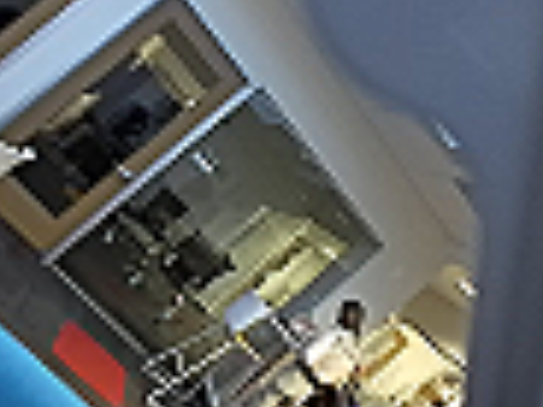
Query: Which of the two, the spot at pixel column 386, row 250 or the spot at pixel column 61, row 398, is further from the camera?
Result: spot at pixel column 386, row 250
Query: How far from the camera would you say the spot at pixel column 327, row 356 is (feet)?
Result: 13.2
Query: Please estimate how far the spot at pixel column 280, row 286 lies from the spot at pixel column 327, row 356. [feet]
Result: 3.9
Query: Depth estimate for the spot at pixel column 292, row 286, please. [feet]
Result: 16.8
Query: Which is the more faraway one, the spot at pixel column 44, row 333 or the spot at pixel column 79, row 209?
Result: spot at pixel column 79, row 209
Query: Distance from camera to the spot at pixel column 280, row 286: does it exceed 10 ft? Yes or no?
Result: yes
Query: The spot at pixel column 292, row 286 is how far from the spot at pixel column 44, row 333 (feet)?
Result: 7.9
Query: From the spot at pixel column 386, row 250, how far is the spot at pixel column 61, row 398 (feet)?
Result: 13.9
